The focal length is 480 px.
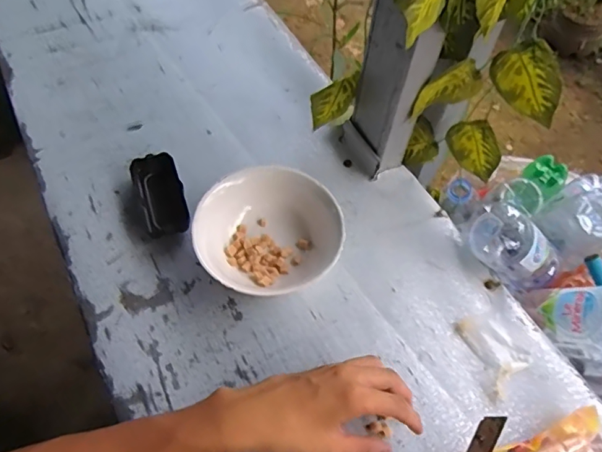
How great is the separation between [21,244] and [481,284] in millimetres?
1237

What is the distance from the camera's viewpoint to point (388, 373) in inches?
16.46

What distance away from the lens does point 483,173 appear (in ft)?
1.990

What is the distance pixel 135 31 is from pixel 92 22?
0.236 ft

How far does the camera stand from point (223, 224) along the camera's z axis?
0.525 m

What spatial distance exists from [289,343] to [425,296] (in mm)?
157

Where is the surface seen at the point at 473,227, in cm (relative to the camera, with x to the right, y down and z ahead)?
(19.1, 0.2, 53.1)

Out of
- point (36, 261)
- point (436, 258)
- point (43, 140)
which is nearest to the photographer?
point (436, 258)

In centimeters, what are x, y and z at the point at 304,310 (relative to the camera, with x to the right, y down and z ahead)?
(0.4, 8.9, 50.4)

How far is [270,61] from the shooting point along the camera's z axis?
720 mm

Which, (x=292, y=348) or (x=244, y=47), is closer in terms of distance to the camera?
(x=292, y=348)

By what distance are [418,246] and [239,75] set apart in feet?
1.197

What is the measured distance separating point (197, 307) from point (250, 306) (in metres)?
0.055

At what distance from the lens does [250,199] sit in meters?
0.539

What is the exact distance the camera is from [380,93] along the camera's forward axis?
1.797ft

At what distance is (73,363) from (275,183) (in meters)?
0.947

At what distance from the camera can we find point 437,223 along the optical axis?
576 mm

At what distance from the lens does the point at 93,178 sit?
58.4 cm

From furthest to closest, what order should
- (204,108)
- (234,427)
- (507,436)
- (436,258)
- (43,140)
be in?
1. (204,108)
2. (43,140)
3. (436,258)
4. (507,436)
5. (234,427)

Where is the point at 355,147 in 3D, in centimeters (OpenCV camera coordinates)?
(7.0, -10.1, 61.7)

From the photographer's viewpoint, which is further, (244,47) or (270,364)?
(244,47)

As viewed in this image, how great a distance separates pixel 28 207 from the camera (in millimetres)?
1420
